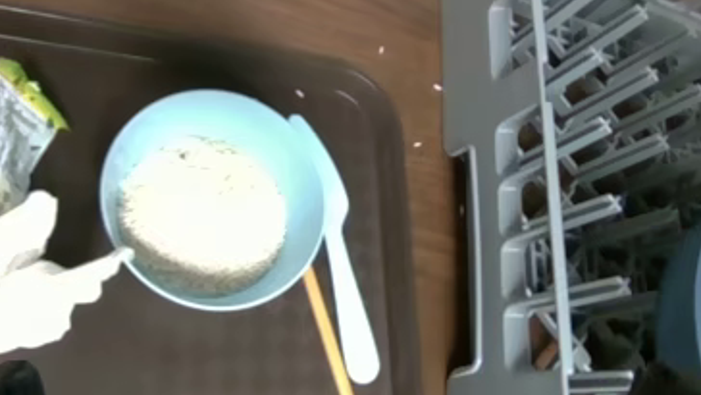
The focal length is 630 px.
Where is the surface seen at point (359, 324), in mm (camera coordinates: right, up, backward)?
(5, -77, -383)

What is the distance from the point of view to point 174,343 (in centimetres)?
34.0

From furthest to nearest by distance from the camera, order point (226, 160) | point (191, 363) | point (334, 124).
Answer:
1. point (334, 124)
2. point (226, 160)
3. point (191, 363)

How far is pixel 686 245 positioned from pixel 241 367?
259 millimetres

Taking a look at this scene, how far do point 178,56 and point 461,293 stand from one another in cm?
24.3

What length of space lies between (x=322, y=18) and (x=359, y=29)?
29 mm

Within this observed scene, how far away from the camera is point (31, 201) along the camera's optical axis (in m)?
0.290

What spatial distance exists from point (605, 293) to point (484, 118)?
0.135 metres

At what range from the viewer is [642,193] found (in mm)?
523

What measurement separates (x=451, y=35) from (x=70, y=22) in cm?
27.1

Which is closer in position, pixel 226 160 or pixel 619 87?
pixel 226 160

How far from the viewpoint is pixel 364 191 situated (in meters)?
0.417

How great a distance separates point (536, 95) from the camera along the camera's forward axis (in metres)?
0.382

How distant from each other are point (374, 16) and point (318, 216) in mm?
192

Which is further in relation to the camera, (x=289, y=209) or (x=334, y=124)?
(x=334, y=124)

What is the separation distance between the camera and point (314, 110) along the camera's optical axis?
419 mm

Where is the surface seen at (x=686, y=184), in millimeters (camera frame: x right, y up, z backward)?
(289, 12, -540)

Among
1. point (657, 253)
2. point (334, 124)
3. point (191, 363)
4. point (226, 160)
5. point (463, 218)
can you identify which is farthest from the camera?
point (657, 253)

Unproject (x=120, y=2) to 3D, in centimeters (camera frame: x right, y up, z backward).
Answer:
(-14.5, 12.2, -38.6)

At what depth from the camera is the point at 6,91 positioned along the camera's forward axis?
30.1 cm

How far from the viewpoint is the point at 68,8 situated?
1.214 ft

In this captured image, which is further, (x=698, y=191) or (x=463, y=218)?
(x=698, y=191)

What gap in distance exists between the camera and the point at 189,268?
34.6 cm
